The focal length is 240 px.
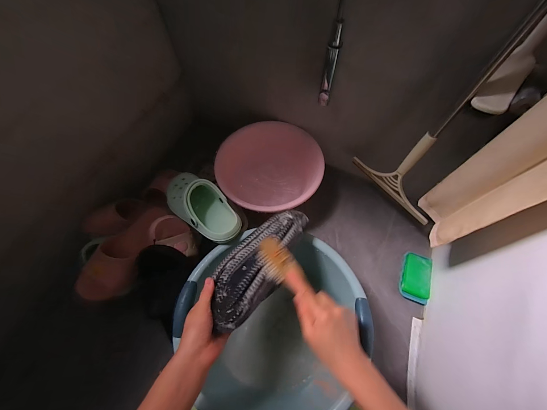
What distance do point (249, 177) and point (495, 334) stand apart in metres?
0.64

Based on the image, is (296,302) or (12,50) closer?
(296,302)

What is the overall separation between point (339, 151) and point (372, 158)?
9.5cm

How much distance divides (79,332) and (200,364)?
1.853ft

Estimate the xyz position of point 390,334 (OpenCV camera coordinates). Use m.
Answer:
(0.292, 0.321, 0.586)

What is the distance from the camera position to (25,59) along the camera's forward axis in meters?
0.47

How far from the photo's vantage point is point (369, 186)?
0.77m

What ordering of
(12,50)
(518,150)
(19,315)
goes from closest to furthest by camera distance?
(518,150) < (12,50) < (19,315)

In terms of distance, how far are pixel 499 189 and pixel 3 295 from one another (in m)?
0.97

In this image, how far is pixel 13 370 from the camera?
0.54 metres

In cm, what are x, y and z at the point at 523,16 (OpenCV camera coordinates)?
(32.2, -24.3, 29.8)

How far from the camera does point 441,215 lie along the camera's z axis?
1.619ft

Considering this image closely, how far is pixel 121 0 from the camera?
589 mm

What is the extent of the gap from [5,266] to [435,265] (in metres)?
1.00

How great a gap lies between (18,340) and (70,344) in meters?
0.12

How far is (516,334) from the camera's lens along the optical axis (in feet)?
1.09

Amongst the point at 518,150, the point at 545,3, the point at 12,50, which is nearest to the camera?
the point at 545,3

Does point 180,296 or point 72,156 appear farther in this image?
point 72,156

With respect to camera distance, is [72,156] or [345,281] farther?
[72,156]

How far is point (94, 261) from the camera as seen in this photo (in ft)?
1.73

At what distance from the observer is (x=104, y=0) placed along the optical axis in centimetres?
56.0

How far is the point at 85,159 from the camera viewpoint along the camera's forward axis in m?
0.63

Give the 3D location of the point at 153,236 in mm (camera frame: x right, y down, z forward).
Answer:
(-277, 74, 556)
